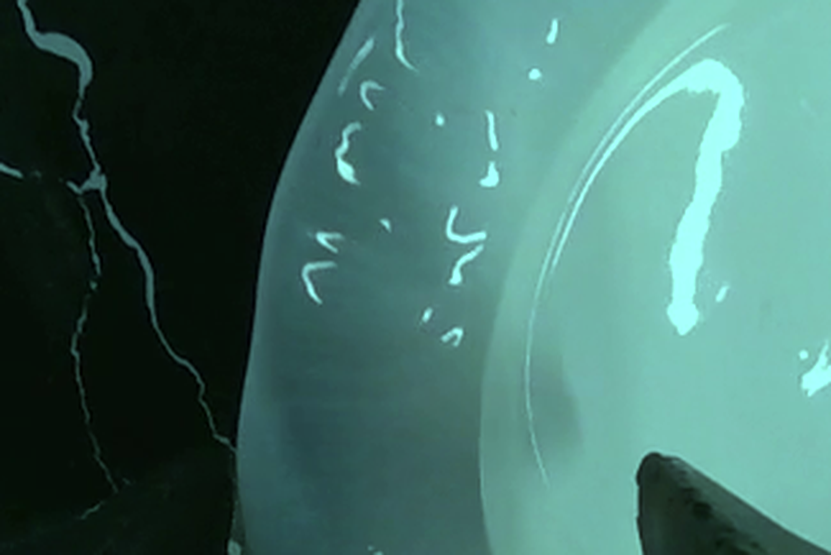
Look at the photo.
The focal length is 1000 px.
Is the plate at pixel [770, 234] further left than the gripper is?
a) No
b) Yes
a
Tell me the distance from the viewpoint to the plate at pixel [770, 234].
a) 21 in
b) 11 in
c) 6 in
c
